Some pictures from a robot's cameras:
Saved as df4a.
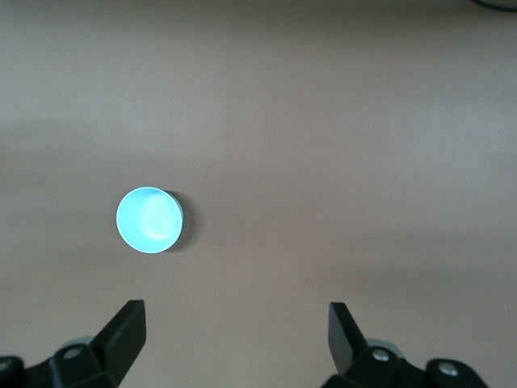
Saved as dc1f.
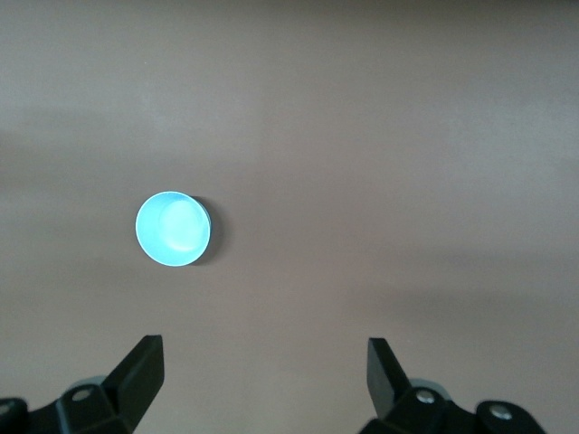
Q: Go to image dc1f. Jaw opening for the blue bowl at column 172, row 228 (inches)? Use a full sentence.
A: The span of the blue bowl at column 172, row 228 from edge to edge is 4.6 inches.
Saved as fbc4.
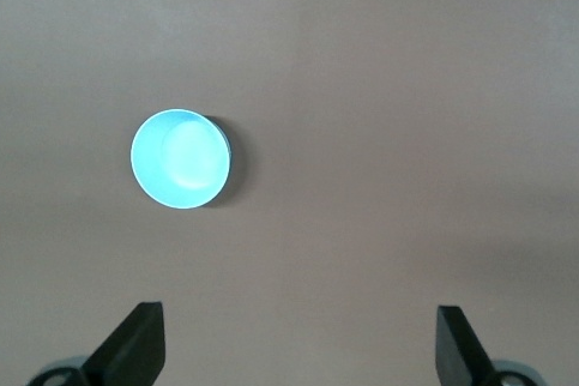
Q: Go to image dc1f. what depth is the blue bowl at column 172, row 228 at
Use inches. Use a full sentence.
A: Looking through the camera, the blue bowl at column 172, row 228 is about 22.9 inches away.
